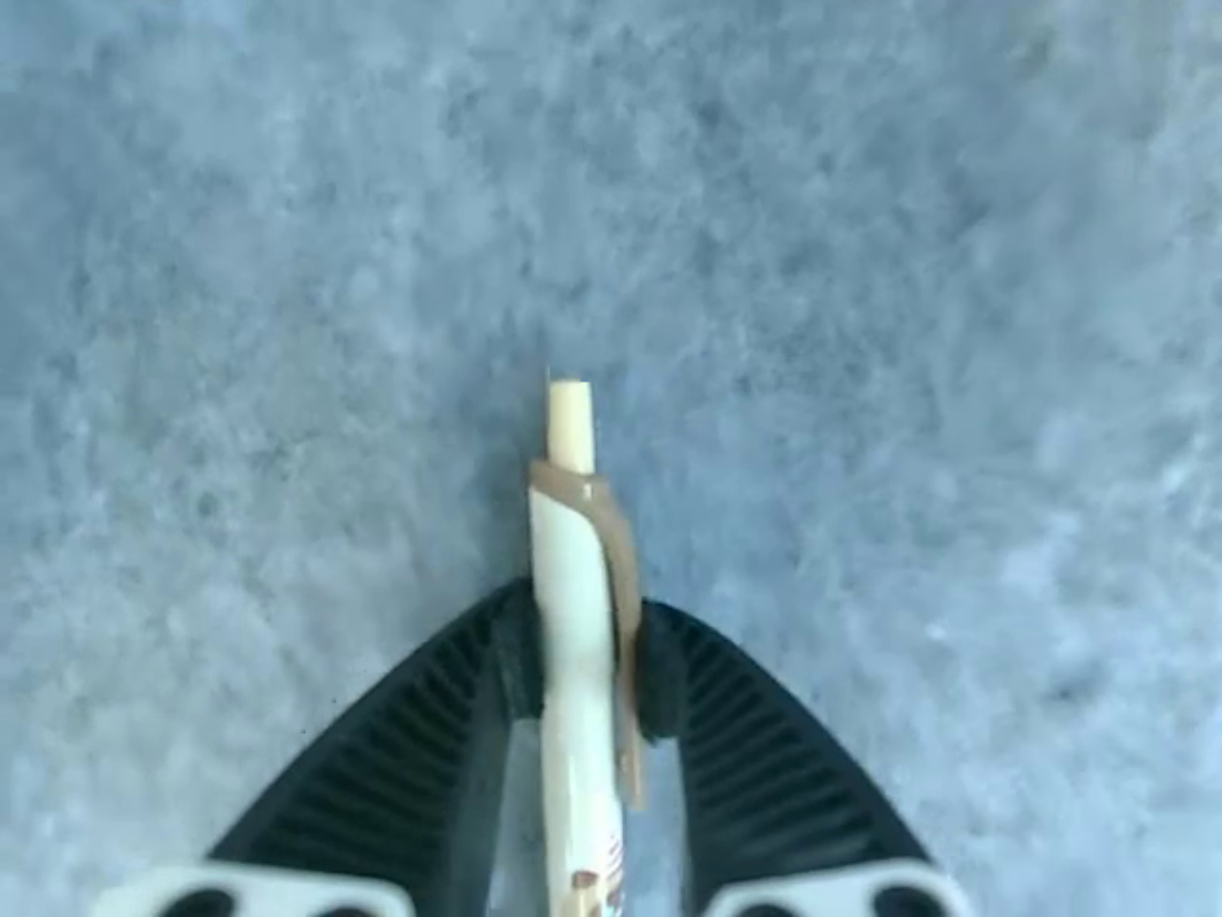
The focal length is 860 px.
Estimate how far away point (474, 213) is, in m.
0.101
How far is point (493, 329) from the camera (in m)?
0.104
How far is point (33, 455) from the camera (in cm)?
10.5
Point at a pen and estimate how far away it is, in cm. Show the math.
Position in the image: (573, 554)
Edge pixels: (542, 650), (634, 645)
Apparent size = sqrt((634 - 542)^2 + (650 - 645)^2) = 92 px
Physical size ≈ 1.2 cm
Depth = focal length * physical size / apparent size = 860 * 1.2 / 92 = 11.2 cm
